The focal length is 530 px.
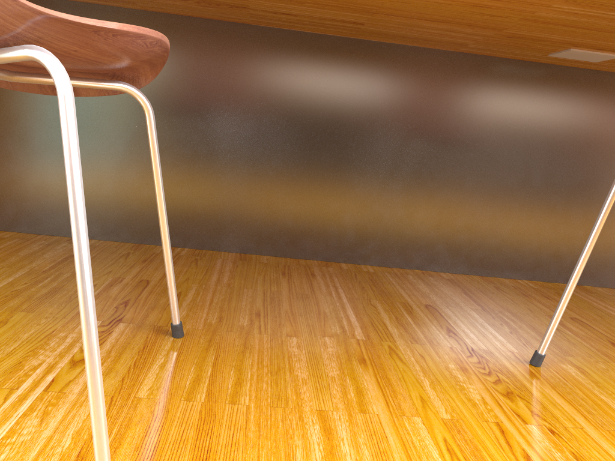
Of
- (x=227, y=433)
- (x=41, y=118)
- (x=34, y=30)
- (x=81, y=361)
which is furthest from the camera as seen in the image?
(x=41, y=118)

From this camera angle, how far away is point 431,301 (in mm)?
1137

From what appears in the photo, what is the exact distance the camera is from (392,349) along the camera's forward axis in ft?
2.77

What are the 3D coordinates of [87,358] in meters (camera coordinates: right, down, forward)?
(-0.18, 0.10, 0.43)

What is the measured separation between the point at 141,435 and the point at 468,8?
812 millimetres

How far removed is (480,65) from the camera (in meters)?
1.31

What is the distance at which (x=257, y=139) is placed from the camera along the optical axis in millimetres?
1311

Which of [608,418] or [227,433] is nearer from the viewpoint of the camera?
[227,433]

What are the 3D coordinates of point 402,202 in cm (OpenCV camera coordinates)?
(24, -7, 137)

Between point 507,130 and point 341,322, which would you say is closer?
point 341,322

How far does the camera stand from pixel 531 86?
133 centimetres

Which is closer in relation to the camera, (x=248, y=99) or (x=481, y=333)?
(x=481, y=333)

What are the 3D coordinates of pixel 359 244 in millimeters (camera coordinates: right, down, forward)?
(135, 35, 1379)

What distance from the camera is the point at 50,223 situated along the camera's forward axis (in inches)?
51.8

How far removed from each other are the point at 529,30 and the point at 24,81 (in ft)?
2.83

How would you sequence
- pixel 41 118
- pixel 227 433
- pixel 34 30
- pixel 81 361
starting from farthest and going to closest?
pixel 41 118
pixel 81 361
pixel 227 433
pixel 34 30

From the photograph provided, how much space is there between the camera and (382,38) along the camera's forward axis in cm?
124

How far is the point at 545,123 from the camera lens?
1353 millimetres

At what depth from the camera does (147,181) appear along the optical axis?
1.31m

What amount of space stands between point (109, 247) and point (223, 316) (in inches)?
19.8

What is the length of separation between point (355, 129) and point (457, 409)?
0.81 m

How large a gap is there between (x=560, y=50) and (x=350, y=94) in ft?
1.55

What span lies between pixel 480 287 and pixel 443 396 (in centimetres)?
64
